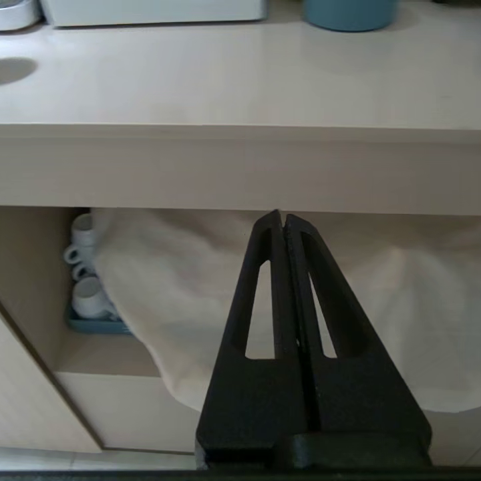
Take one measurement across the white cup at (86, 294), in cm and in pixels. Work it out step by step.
True size ~ 7.5 cm
Endpoints: (79, 281), (99, 317)
Apparent size = sqrt((99 - 79)**2 + (317 - 281)**2) = 41 px
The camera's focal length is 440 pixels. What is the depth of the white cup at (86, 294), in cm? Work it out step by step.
Distance = focal length * true size / apparent size = 440 * 7.5 / 41 = 80.5 cm
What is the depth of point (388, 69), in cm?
45.7
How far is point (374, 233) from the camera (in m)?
0.670
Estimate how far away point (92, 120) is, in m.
0.396
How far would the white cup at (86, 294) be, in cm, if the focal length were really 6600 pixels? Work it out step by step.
Distance = focal length * true size / apparent size = 6600 * 7.5 / 41 = 1207.3 cm
